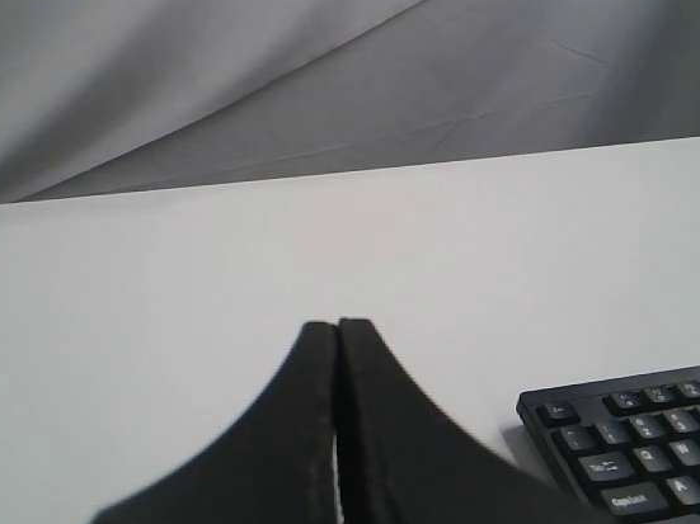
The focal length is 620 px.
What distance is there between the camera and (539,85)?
3.376 ft

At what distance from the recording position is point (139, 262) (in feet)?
1.67

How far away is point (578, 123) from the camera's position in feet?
3.53

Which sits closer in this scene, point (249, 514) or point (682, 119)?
point (249, 514)

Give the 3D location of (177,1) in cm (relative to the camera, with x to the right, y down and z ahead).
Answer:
(-23.9, -36.1, 84.6)

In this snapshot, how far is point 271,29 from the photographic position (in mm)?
894

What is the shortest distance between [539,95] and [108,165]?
0.71m

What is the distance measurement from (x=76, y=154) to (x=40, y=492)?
72.8 centimetres

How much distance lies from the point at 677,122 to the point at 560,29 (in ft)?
0.90

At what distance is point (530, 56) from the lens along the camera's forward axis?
99.8cm

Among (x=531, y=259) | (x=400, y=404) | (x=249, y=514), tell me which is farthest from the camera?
(x=531, y=259)

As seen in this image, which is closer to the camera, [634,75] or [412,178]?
[412,178]

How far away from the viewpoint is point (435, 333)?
42.7cm

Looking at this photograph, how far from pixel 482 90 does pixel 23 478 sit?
877mm

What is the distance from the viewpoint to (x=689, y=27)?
3.241 feet

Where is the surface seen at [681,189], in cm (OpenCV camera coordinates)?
(30.3, -6.7, 58.3)

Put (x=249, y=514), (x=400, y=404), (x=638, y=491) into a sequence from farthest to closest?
(x=638, y=491) > (x=400, y=404) > (x=249, y=514)

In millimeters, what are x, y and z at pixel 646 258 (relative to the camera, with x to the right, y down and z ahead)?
(228, -4, 494)

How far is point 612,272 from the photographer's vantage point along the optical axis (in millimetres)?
480

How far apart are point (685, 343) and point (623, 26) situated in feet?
2.42

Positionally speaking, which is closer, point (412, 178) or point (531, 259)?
point (531, 259)

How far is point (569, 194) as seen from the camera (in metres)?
0.58

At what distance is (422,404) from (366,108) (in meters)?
0.95
